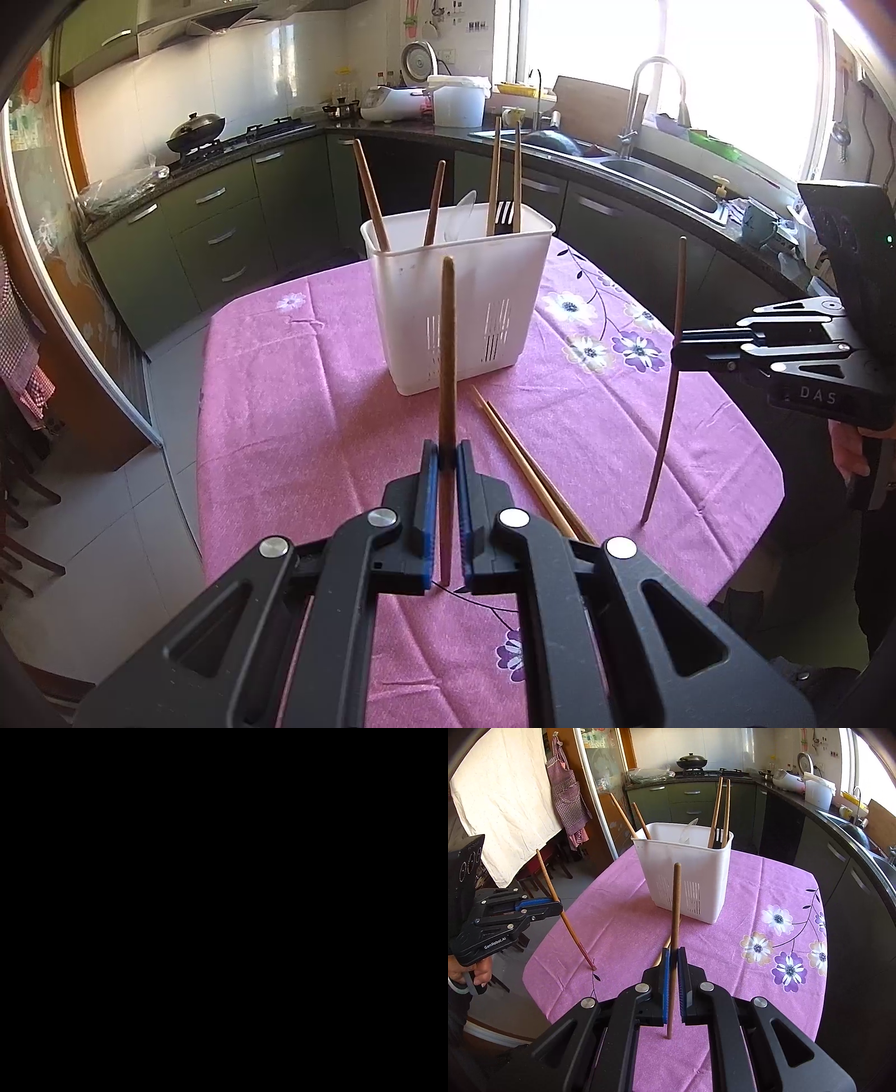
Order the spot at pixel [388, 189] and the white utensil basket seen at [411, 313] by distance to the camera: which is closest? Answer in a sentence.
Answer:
The white utensil basket seen at [411, 313] is nearer.
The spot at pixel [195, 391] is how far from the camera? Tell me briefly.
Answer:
Close to 47.5 in.
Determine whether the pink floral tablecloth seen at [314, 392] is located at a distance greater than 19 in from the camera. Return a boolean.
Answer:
False
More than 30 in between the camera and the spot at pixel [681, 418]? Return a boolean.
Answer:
False
